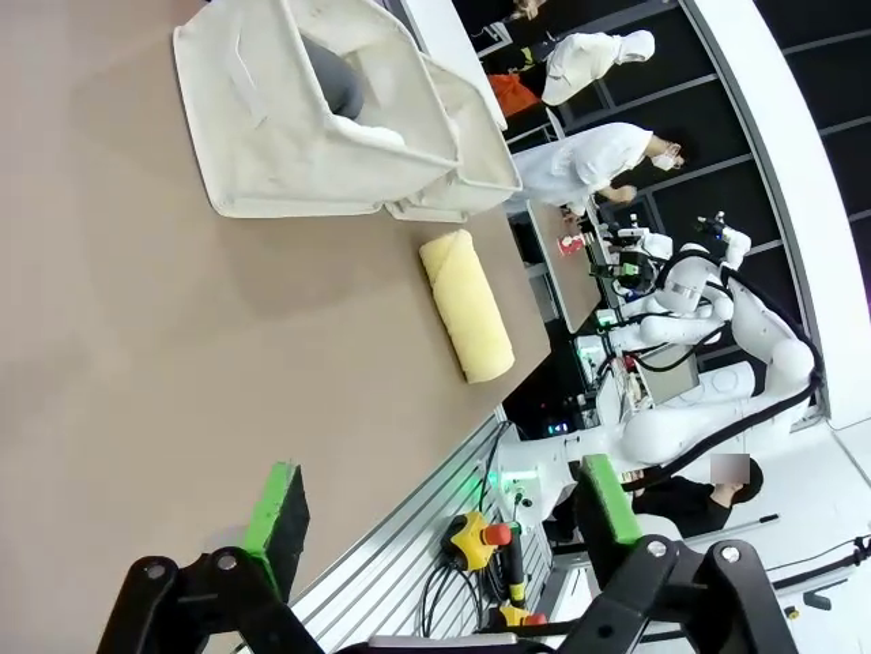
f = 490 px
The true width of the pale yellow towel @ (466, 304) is 3 inches.
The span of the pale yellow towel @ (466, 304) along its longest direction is 8 inches.
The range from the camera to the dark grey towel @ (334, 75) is 19 inches.
